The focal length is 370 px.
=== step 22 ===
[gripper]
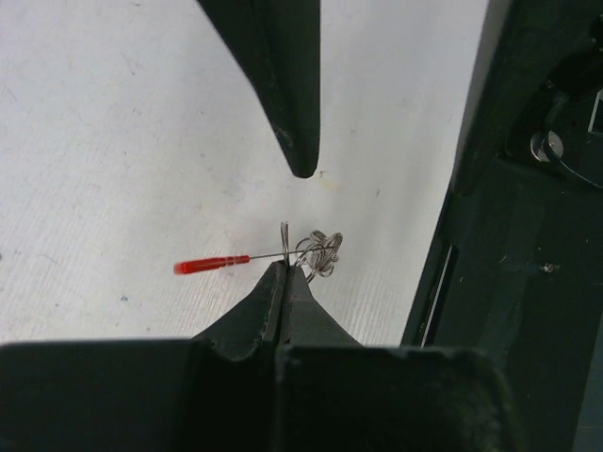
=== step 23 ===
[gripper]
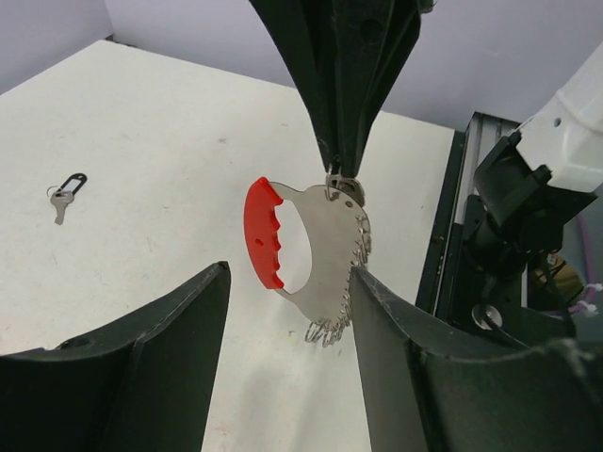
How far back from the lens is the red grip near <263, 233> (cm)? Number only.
24.5
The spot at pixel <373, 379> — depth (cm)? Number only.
10.1
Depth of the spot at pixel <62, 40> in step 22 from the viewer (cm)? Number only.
31.6
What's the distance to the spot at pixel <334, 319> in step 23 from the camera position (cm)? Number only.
26.3
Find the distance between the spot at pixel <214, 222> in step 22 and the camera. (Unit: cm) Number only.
30.4
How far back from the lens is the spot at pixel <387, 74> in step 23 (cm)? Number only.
17.5
